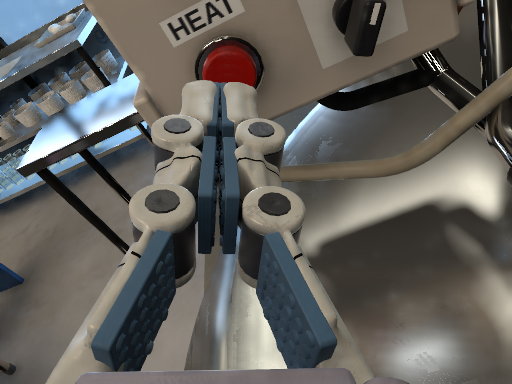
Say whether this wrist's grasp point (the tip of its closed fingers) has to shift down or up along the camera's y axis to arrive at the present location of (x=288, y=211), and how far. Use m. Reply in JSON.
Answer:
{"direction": "down", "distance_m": 0.024}

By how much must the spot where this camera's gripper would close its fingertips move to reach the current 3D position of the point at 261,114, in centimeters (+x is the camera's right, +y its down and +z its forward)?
(1.5, -2.1, 7.6)

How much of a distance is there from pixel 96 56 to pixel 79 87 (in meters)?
0.339

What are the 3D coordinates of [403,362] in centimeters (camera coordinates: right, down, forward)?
(7.3, 8.5, 20.5)

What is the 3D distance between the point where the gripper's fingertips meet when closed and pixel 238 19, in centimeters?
7.2

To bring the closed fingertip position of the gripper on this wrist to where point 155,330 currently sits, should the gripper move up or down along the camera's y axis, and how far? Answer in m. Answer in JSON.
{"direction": "down", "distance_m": 0.049}

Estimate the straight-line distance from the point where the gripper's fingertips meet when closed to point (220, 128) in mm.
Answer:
13

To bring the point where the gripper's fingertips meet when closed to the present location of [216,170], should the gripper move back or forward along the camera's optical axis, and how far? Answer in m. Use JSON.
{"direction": "back", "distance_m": 0.030}

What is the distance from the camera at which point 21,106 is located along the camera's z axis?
2631mm

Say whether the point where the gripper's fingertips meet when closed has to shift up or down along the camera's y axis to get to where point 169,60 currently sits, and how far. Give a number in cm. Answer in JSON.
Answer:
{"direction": "up", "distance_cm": 4.2}

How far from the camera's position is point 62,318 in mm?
2012

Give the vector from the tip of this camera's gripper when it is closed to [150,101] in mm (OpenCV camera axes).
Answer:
(-40, -25, 65)

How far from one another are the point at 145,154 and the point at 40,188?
3.311ft

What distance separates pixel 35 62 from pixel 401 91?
2.427m

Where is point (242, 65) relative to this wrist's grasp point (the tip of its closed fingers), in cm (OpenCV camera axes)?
(0.6, -3.7, 4.6)

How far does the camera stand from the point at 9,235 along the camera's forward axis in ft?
9.411

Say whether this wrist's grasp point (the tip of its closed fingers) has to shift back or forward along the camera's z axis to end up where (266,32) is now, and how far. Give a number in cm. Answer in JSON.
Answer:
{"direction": "forward", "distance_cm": 4.8}

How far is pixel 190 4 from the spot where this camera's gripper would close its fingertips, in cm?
7.3

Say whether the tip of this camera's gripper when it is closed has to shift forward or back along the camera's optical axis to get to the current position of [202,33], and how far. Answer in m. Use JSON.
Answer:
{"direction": "forward", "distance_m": 0.046}

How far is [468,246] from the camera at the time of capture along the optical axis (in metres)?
0.231
